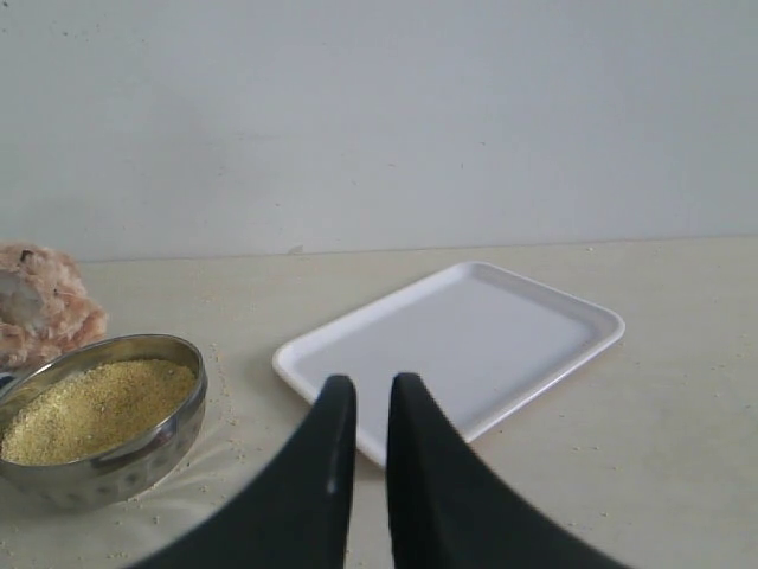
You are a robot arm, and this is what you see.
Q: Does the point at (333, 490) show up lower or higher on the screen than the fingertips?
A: Lower
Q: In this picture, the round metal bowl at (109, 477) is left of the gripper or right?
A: Left
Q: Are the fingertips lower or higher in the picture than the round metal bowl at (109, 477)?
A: Higher
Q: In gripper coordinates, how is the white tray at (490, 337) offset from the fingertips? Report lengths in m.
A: 0.105 metres right, 0.172 metres down and 0.356 metres forward
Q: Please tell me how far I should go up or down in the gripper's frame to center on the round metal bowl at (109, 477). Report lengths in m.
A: 0.169 metres down
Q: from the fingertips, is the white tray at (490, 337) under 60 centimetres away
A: Yes
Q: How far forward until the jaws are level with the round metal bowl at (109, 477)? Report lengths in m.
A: 0.181 metres
